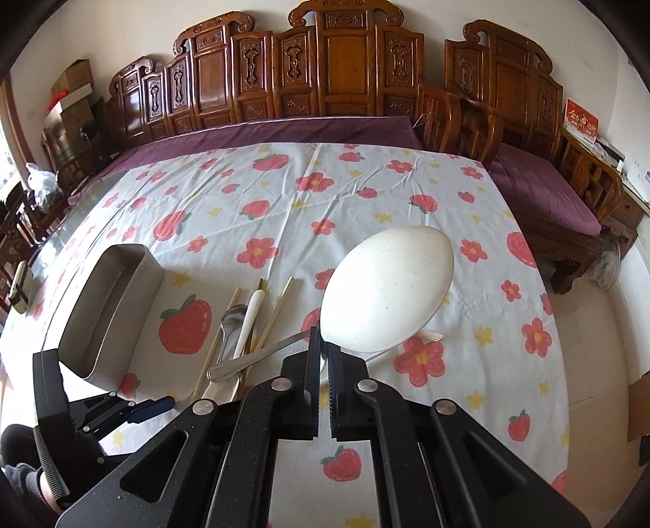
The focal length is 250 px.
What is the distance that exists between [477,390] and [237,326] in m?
0.266

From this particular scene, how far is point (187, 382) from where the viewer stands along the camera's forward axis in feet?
0.725

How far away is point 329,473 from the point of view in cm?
16.7

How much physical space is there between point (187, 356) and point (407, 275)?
25.4 cm

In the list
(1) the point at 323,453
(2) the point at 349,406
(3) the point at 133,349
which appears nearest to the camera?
(2) the point at 349,406

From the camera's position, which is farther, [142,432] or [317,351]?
[142,432]

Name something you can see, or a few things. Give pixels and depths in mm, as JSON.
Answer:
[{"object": "large white ladle spoon", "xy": [385, 287], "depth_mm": 93}, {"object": "steel container", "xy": [109, 309], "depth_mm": 279}]

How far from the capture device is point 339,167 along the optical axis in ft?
1.479

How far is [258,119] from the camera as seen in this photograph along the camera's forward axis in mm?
1041

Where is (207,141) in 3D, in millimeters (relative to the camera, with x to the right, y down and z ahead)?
(-521, -598, 923)

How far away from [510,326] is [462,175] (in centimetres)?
34.0

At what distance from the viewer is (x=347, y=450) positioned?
0.589 ft

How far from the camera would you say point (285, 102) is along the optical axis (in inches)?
38.29

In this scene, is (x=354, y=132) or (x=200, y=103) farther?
(x=200, y=103)

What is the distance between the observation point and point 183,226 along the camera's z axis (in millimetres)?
379

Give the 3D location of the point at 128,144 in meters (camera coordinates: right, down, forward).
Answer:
(-1.374, -0.912, 1.173)

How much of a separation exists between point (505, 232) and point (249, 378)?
0.422m

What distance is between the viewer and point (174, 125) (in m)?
1.088
